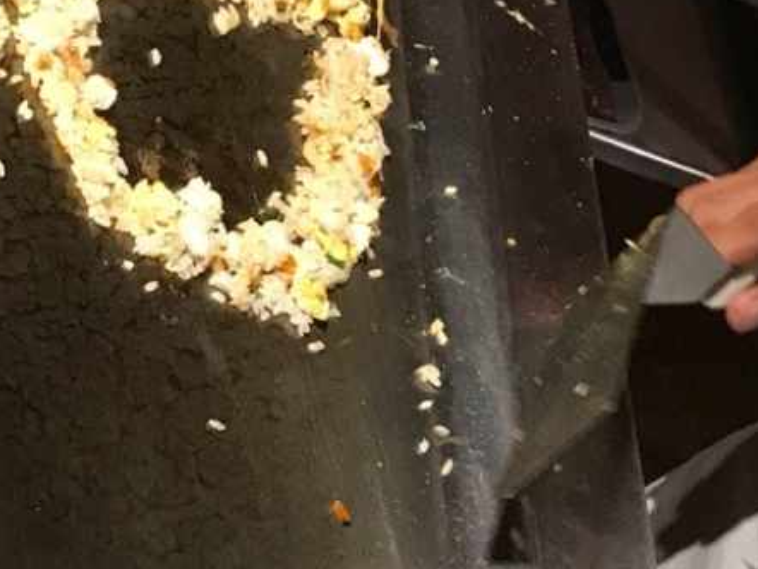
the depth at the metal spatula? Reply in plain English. It's 107.6 centimeters away.
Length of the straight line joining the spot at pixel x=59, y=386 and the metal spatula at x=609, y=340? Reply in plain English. 26.2 centimeters or so.
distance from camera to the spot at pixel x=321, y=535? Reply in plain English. The depth is 100.4 centimeters.
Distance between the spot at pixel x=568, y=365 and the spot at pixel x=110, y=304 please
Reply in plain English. Looks like 22.2 centimeters.
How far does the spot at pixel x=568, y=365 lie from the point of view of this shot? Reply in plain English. About 108.3 centimeters.
